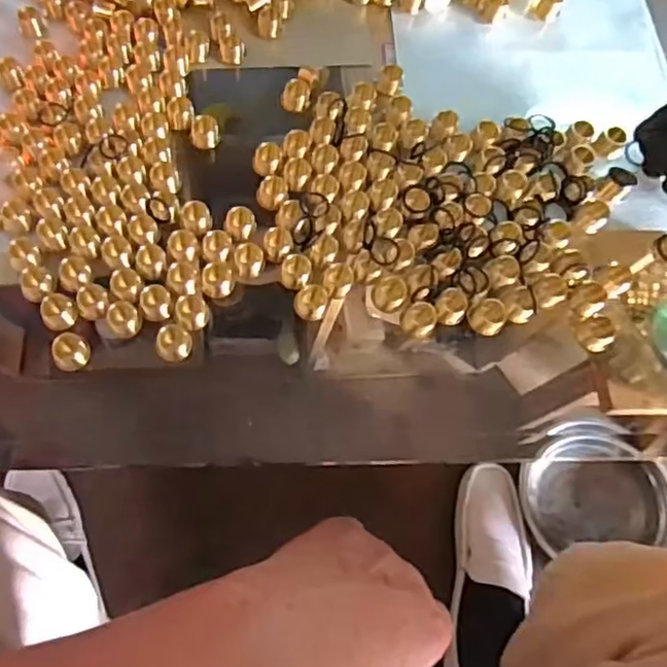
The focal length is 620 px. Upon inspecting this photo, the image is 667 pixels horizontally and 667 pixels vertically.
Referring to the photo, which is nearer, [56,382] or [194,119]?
[194,119]

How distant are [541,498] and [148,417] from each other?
531mm

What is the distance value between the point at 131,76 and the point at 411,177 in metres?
0.211

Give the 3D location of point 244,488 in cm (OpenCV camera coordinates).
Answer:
(-12.6, 20.4, 87.1)

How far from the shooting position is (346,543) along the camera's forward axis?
35.1 cm

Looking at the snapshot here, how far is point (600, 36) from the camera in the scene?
50.0 centimetres

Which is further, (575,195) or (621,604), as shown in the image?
(621,604)

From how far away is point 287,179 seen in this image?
409mm

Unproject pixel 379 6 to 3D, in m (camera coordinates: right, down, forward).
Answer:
(0.036, -0.263, 0.477)

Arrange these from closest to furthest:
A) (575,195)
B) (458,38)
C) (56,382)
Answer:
(575,195) → (458,38) → (56,382)

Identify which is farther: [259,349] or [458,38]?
[259,349]

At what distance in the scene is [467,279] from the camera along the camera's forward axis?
0.397 m

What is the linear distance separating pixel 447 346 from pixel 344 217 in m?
0.519

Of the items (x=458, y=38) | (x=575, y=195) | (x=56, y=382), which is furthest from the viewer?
(x=56, y=382)

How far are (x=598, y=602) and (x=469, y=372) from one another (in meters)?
0.392

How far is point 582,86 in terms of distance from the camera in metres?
0.478

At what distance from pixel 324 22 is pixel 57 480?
2.056 feet

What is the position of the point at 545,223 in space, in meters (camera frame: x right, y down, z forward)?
(0.135, -0.074, 0.422)

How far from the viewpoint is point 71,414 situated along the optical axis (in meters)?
0.856

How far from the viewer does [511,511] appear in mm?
833

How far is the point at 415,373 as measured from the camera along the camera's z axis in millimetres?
889

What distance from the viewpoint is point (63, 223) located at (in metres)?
0.373

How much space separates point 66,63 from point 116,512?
58.5cm
